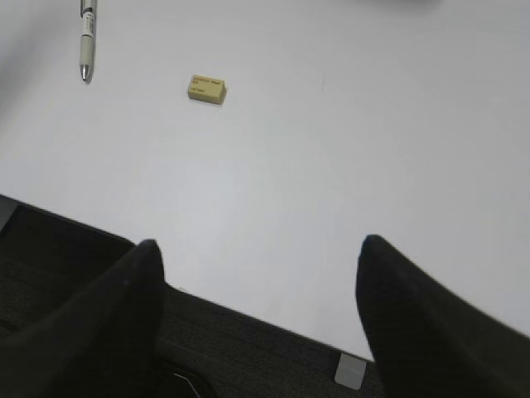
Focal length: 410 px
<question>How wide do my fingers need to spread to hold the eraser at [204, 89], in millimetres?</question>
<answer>23mm.</answer>
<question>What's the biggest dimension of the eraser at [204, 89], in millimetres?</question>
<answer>34mm.</answer>
